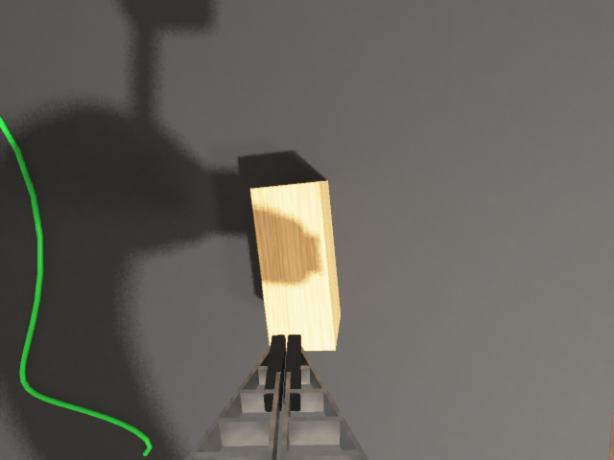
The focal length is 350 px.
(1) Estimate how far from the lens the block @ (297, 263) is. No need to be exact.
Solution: 0.21 m
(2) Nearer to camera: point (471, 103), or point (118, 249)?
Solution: point (471, 103)
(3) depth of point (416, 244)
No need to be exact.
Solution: 0.25 m
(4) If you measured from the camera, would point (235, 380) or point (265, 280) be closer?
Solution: point (265, 280)
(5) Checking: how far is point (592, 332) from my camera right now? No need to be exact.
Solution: 0.25 m
